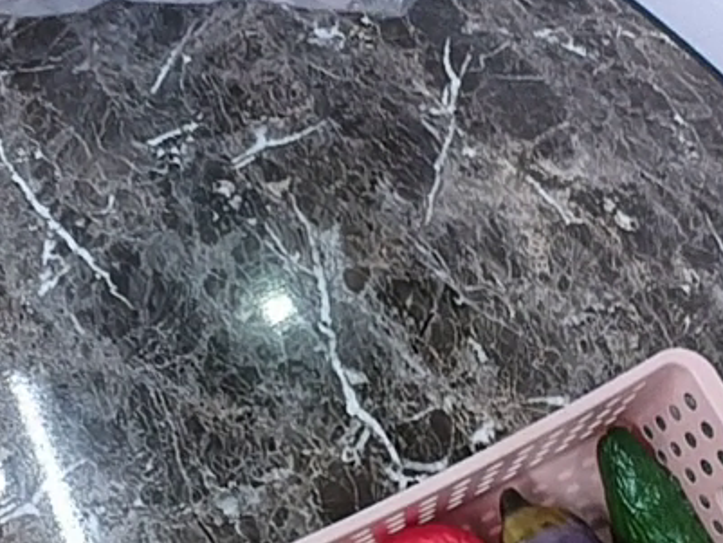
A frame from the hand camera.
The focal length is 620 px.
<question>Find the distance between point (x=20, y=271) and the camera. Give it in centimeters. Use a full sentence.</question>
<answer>Along the camera's viewing axis, point (x=20, y=271) is 37.9 cm out.</answer>
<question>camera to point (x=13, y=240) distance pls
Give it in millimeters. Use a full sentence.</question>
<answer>Point (x=13, y=240) sits 393 mm from the camera.</answer>
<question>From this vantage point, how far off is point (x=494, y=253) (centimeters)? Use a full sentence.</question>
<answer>From the viewpoint of this photo, point (x=494, y=253) is 36.0 cm away.</answer>
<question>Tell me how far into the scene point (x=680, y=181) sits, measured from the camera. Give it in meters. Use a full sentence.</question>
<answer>Point (x=680, y=181) is at a depth of 0.378 m.</answer>
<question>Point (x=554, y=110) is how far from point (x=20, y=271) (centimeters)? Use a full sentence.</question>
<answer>Between point (x=20, y=271) and point (x=554, y=110), the distance is 38.5 cm.</answer>
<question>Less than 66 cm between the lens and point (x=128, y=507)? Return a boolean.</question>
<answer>true</answer>
